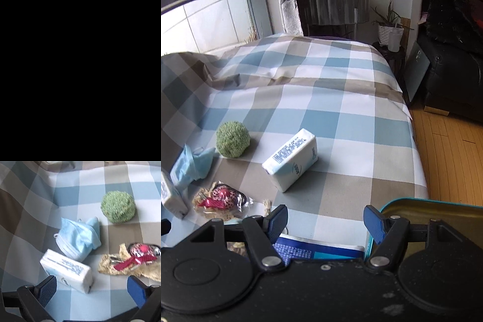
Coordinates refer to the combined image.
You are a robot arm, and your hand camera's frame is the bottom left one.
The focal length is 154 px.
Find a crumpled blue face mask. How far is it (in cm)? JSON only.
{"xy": [79, 240], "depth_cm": 24.0}
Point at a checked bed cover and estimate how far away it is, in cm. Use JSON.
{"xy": [133, 176], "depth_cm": 35.8}
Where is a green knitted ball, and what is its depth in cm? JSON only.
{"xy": [118, 209], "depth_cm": 26.0}
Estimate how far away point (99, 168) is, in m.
0.371
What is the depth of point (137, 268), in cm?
21.8
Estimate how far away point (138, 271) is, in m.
0.217
